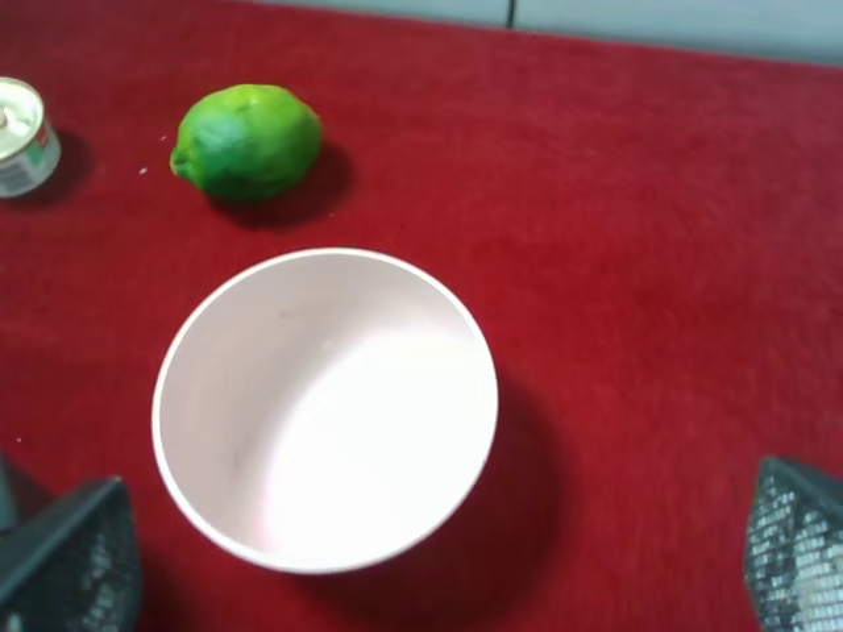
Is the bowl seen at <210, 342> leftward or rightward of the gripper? Left.
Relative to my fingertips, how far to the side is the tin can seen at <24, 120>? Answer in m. 0.217 metres to the left.
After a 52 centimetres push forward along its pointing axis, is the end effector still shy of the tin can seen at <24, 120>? No.
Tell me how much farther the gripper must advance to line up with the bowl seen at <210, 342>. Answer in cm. 24.8 centimetres.
